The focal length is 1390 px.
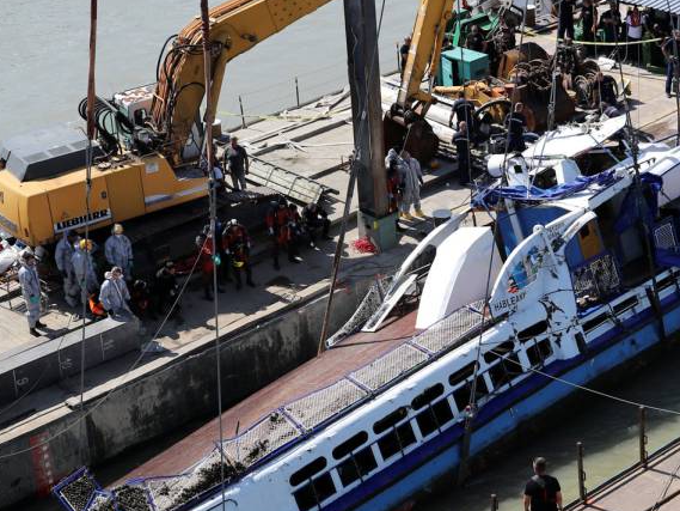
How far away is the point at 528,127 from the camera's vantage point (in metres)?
28.0

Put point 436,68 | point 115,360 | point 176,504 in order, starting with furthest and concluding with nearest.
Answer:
point 436,68 → point 115,360 → point 176,504

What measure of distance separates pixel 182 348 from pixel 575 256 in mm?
6392

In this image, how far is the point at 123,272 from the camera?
75.4 feet

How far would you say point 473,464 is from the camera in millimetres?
20287

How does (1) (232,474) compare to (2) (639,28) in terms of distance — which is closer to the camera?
(1) (232,474)

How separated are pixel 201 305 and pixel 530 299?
594 centimetres

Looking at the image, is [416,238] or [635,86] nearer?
[416,238]

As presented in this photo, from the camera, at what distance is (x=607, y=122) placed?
2436 centimetres

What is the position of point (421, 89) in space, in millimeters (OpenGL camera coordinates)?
(1717, 3506, -29311)

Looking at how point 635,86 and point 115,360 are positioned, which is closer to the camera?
point 115,360

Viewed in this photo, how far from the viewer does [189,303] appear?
77.6 ft

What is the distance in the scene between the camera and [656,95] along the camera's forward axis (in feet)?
99.9

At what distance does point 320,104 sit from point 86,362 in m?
11.5

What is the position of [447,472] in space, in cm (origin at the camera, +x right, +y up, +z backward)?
(155, -313, -1998)

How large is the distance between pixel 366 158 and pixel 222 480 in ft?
27.2

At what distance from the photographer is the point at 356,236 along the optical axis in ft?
83.7

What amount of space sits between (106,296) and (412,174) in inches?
250

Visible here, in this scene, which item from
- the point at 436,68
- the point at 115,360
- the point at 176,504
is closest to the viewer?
the point at 176,504

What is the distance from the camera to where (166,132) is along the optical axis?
24238 mm

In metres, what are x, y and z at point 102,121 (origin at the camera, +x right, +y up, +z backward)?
(-4.20, 2.37, -25.12)

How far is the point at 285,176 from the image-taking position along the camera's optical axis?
89.8 feet

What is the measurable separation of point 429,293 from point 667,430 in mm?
4199
